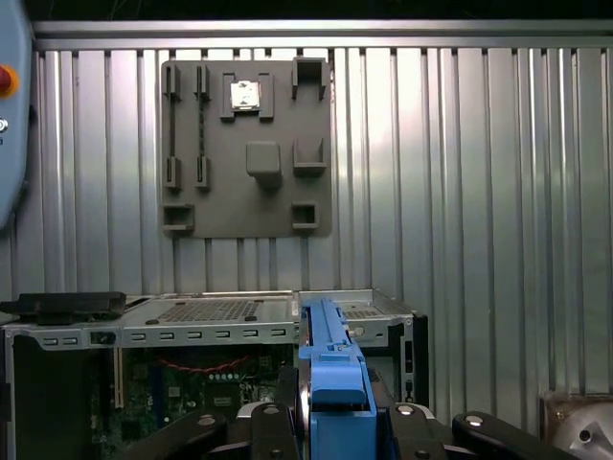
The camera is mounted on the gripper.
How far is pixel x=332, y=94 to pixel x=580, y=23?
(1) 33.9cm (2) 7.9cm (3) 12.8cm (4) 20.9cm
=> (1)
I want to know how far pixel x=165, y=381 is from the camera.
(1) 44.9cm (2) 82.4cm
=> (1)
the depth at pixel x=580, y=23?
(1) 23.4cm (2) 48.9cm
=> (2)
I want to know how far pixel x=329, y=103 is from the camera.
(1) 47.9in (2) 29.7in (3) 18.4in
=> (3)
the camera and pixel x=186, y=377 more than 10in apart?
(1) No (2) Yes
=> (2)
